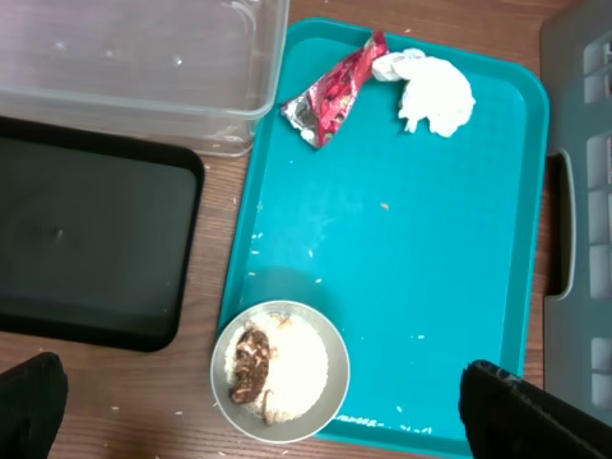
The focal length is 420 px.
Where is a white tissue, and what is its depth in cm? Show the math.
Pixel: (437, 97)
Edges: (405, 51), (453, 132)
Size in pixels = sqrt((453 - 405)**2 + (132 - 51)**2) = 94 px
Real size ~ 9.6 cm
Distance from the camera = focal length * real size / size in pixels = 420 * 9.6 / 94 = 42.9 cm
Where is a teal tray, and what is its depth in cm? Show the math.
Pixel: (412, 269)
Edges: (239, 212), (532, 269)
Size in pixels = sqrt((532 - 239)**2 + (269 - 212)**2) = 298 px
Real size ~ 30.6 cm
Distance from the camera = focal length * real size / size in pixels = 420 * 30.6 / 298 = 43.1 cm
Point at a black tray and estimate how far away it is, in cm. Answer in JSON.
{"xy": [32, 235], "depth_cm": 39.2}
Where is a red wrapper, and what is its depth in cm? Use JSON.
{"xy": [316, 112], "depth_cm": 41.0}
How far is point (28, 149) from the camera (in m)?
0.40
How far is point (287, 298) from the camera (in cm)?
40.6
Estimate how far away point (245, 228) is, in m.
0.40
